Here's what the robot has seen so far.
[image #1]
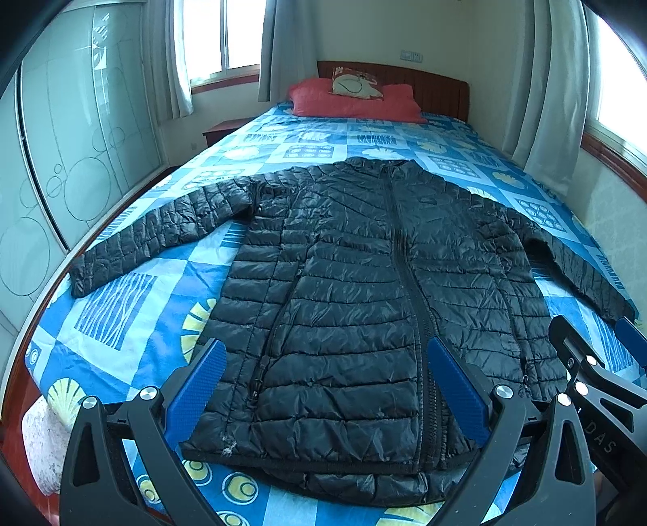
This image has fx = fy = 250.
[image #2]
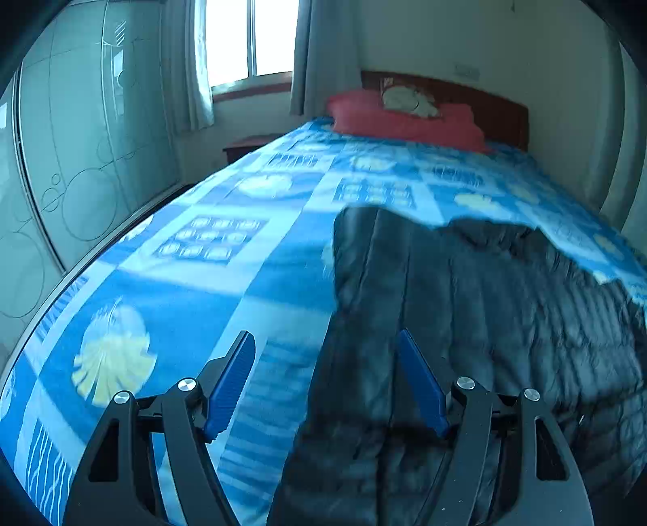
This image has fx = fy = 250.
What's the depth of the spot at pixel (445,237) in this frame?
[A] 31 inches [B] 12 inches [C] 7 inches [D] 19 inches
[B]
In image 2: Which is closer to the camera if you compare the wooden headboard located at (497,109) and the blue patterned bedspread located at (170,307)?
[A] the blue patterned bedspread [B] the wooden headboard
[A]
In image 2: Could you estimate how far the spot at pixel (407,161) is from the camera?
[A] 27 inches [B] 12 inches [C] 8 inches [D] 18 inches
[A]
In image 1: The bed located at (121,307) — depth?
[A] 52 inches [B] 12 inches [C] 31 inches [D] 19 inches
[B]
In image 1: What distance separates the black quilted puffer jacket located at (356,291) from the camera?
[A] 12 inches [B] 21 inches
[A]
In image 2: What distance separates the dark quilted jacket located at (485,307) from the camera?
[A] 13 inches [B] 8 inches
[B]
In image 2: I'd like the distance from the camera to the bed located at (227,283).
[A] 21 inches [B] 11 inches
[B]
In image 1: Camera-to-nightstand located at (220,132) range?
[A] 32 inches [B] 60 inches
[B]
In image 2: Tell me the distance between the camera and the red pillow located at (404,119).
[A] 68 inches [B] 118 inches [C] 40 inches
[C]
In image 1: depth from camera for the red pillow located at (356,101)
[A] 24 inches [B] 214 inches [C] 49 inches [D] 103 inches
[C]
